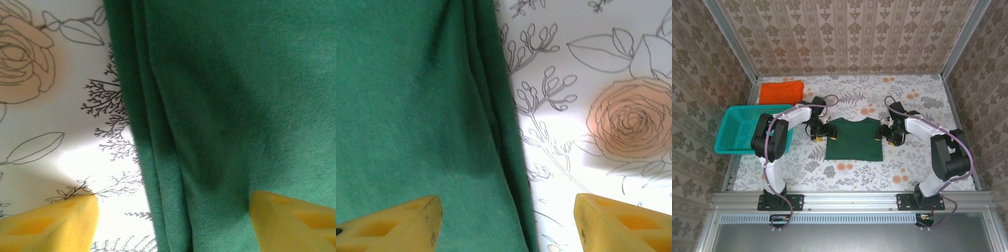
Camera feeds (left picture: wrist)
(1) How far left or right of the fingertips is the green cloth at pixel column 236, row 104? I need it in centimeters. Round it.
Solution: Roughly 2 cm to the right.
